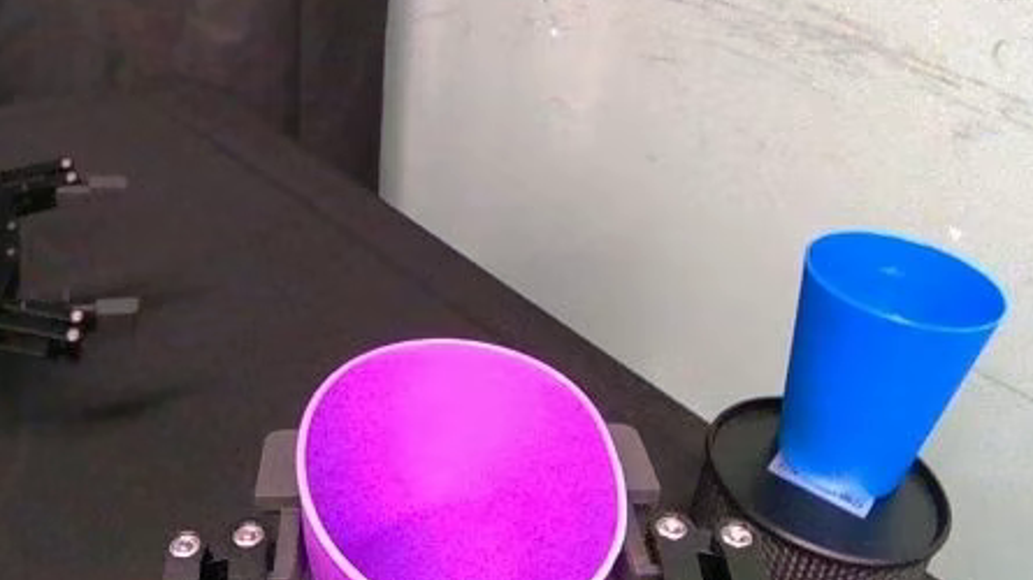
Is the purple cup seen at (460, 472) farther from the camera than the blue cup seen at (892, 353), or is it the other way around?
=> The blue cup.
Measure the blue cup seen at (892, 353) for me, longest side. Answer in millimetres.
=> 94mm.
